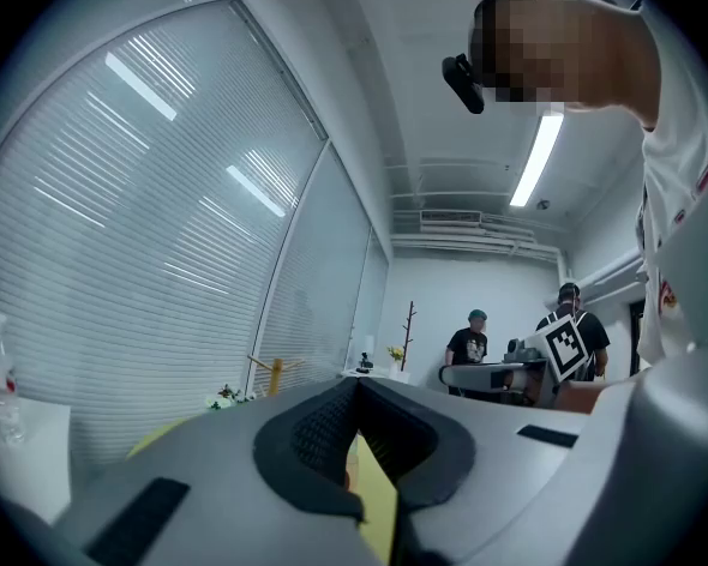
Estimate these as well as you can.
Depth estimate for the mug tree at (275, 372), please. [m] about 0.37 m
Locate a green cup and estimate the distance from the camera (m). I don't see a green cup.
